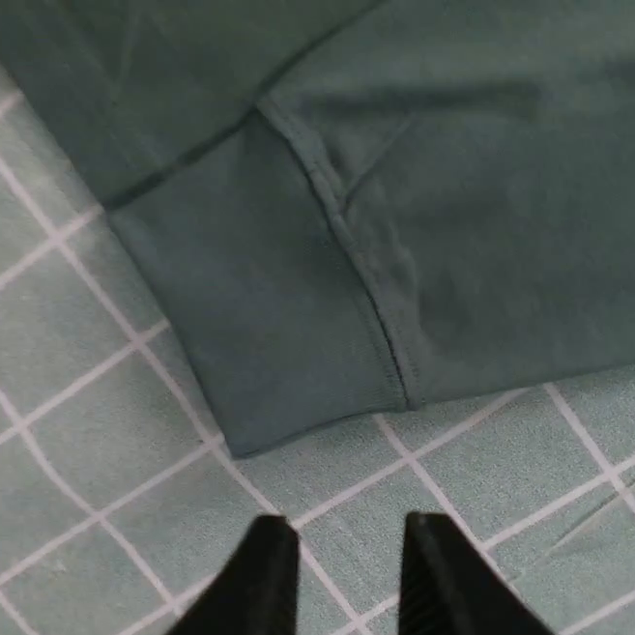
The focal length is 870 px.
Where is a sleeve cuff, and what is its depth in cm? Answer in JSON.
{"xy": [270, 318], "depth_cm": 24.8}
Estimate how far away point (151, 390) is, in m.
0.272
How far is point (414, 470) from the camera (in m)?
0.271
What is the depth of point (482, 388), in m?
0.260
